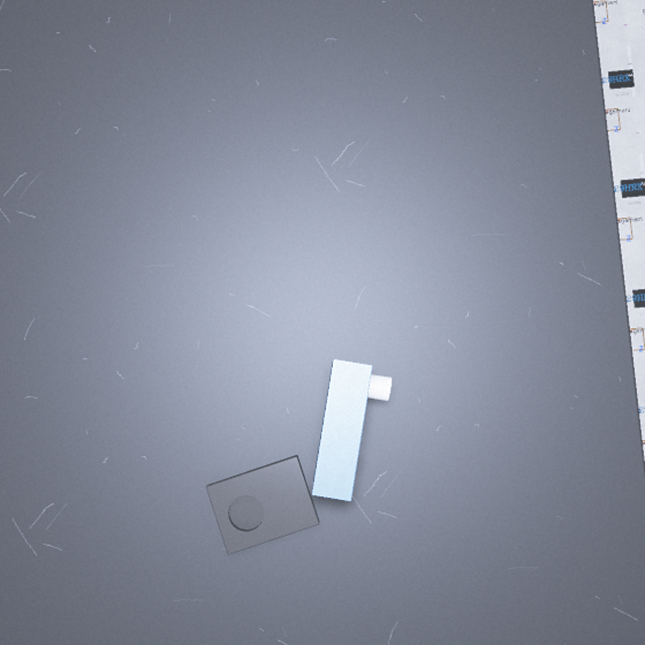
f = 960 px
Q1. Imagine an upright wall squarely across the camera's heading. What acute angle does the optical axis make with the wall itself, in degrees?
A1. 3

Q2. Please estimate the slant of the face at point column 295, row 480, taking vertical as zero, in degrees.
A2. 90

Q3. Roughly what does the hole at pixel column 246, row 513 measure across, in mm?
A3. 25

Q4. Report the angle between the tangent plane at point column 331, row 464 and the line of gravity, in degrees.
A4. 90

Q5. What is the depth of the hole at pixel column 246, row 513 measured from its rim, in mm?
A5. 8

